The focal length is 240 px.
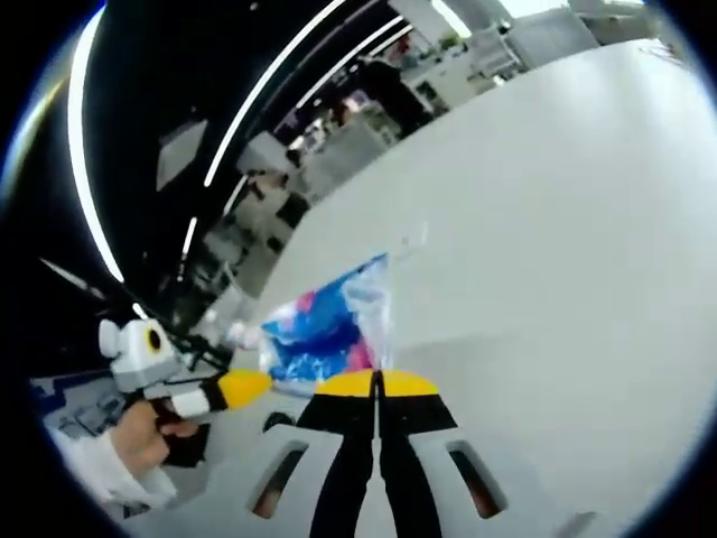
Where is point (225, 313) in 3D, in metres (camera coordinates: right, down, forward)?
(-1.306, 0.456, 1.834)

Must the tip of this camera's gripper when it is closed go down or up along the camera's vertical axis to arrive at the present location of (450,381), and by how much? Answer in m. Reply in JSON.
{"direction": "down", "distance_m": 0.057}

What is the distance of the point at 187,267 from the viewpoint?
12.206 feet

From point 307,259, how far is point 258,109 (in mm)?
4269

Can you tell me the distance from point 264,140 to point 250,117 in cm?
58.7

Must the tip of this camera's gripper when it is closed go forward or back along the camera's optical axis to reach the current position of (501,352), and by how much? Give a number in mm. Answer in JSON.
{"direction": "forward", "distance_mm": 50}

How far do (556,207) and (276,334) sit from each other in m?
0.329

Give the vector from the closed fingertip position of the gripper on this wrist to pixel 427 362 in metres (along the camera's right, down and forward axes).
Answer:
(0.048, 0.048, 0.100)

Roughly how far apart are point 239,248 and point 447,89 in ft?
14.537

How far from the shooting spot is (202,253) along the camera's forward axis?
387.1cm

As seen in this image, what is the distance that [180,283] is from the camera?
358.5 cm

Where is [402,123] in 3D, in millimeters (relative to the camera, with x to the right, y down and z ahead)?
(368, -1566, 2335)

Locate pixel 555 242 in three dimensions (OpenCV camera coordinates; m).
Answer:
(0.193, -0.021, 0.192)

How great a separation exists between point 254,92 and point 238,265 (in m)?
3.254

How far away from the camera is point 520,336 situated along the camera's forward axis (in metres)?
0.173

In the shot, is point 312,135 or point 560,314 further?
point 312,135

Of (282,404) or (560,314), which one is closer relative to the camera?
(560,314)

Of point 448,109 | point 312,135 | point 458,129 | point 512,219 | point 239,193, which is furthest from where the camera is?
point 239,193

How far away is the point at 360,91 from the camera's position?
2.514m

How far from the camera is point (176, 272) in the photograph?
3562mm

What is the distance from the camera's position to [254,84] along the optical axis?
278.9 centimetres

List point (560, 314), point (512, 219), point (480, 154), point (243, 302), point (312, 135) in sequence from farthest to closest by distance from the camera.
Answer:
point (312, 135) → point (243, 302) → point (480, 154) → point (512, 219) → point (560, 314)

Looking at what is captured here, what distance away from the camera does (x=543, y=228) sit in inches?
8.34

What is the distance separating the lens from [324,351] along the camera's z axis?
6.57 inches

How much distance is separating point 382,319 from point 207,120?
365.8 centimetres

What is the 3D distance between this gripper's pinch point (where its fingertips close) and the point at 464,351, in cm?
11.6

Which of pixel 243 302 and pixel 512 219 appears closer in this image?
pixel 512 219
